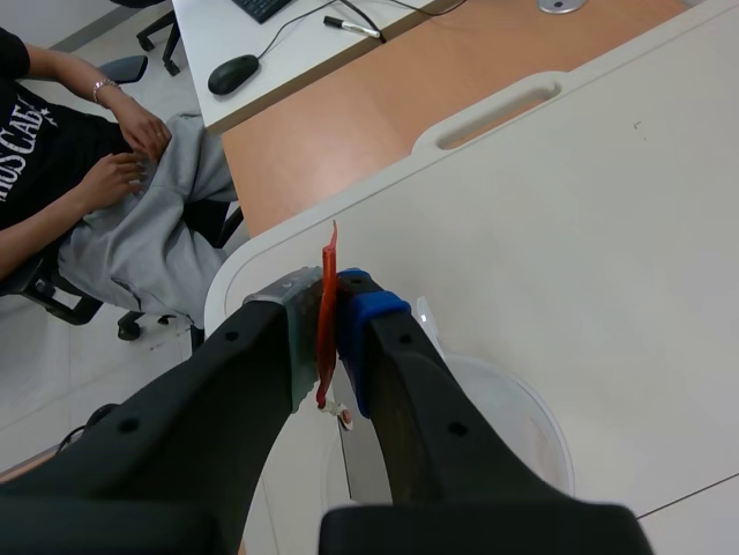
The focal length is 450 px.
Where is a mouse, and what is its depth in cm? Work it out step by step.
Location: (237, 69)
Endpoints: (209, 89), (256, 58)
Apparent size = sqrt((256 - 209)**2 + (89 - 58)**2) = 56 px
Real size ~ 10.6 cm
Distance from the camera = focal length * real size / apparent size = 450 * 10.6 / 56 = 85.2 cm
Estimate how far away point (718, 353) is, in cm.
23.4
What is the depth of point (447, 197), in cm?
32.7
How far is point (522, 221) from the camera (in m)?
0.301
